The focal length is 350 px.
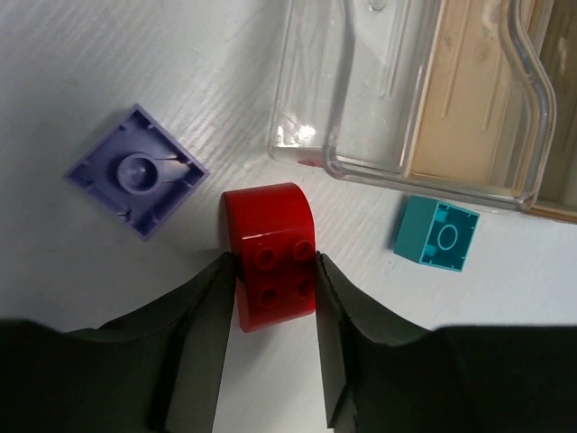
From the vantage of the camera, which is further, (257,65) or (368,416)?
(257,65)

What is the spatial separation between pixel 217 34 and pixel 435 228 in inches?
5.14

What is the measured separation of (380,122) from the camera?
0.17 meters

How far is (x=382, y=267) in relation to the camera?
7.44 inches

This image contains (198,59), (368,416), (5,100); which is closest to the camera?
(368,416)

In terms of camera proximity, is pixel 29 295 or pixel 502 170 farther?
pixel 502 170

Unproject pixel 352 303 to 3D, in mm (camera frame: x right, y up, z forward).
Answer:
(16, -21, 91)

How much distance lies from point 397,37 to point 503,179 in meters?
0.11

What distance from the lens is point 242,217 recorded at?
135 millimetres

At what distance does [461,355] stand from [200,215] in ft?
0.41

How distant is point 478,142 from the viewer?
0.20 m

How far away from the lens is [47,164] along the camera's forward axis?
12.0 cm

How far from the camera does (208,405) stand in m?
0.10

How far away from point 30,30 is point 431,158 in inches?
6.93

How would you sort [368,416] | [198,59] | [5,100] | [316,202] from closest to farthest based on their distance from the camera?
[368,416], [5,100], [198,59], [316,202]

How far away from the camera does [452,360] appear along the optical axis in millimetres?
32

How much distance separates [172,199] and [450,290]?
17.5cm

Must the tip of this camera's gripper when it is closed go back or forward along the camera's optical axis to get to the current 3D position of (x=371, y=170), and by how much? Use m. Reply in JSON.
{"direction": "forward", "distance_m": 0.023}

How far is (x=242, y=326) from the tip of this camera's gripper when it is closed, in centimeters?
3.3

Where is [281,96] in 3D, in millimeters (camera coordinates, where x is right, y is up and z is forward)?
(-3, 53, 148)

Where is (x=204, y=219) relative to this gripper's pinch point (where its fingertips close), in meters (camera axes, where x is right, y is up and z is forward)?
(-0.028, 0.017, -0.004)

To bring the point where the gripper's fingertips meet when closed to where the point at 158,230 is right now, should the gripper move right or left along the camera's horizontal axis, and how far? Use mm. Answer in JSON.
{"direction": "left", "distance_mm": 45}

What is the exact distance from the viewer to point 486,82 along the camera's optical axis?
0.623 ft

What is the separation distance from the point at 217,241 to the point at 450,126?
135 millimetres

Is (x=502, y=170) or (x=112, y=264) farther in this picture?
(x=502, y=170)

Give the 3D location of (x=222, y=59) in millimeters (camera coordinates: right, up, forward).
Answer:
(-26, 63, 136)

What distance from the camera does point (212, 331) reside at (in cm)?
10.2
